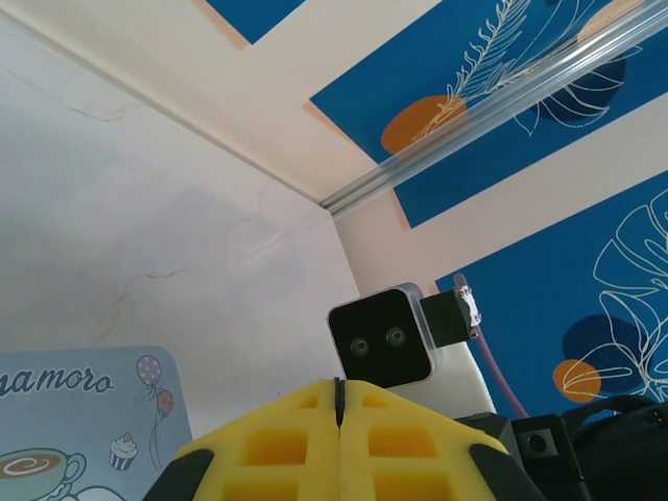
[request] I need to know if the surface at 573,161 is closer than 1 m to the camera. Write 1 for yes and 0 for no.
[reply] 1
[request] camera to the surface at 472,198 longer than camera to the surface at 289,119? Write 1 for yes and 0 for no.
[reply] 1
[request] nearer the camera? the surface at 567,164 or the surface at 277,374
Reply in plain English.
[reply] That's the surface at 277,374.
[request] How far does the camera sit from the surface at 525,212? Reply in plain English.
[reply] Around 0.691 m.
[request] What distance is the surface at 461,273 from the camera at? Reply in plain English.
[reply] Maybe 0.717 m.
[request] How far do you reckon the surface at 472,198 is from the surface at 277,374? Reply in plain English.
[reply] Straight line: 0.488 m.
